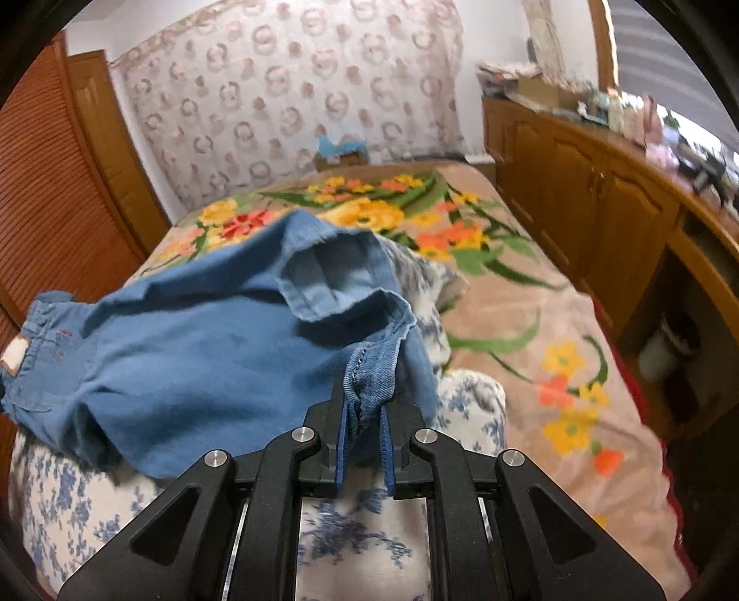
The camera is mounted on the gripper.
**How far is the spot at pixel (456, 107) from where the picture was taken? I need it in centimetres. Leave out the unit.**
143.1

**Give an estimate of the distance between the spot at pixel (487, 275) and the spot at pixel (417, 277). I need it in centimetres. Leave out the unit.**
18.9

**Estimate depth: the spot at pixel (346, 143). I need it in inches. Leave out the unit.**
63.2

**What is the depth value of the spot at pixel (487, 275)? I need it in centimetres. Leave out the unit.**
56.9

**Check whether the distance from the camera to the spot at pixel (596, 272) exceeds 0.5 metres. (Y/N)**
Y.

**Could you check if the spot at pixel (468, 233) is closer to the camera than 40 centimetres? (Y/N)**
N.

